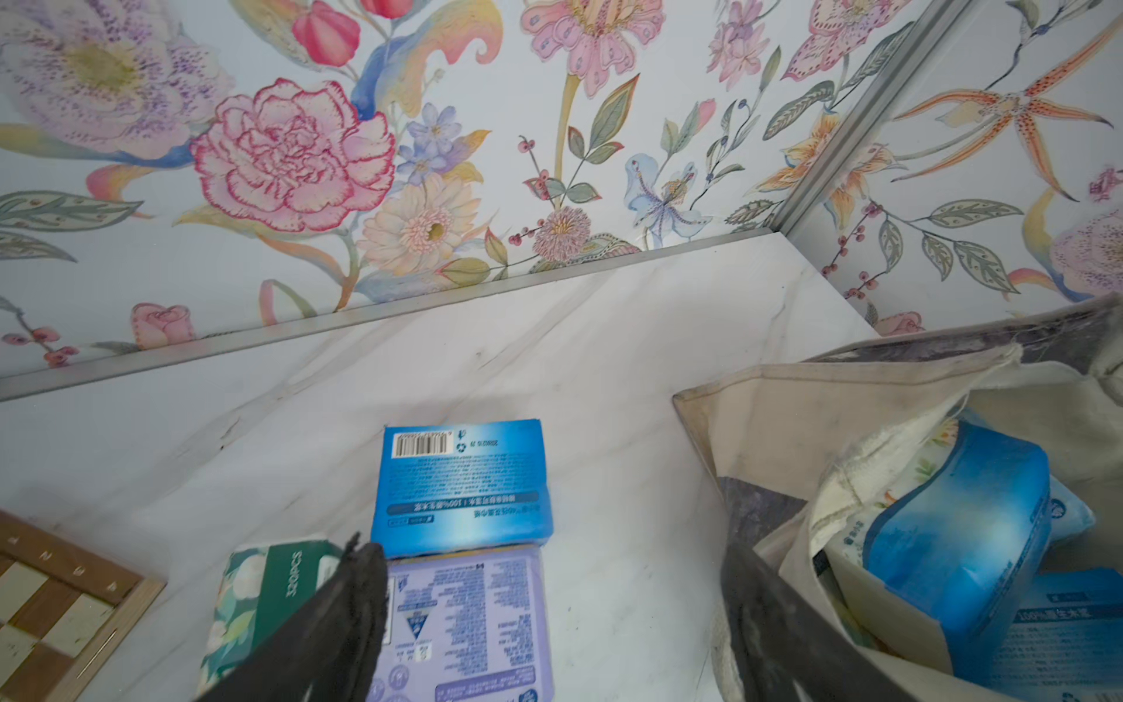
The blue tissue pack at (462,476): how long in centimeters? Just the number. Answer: 12.7
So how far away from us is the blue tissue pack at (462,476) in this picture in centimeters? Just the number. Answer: 30.7
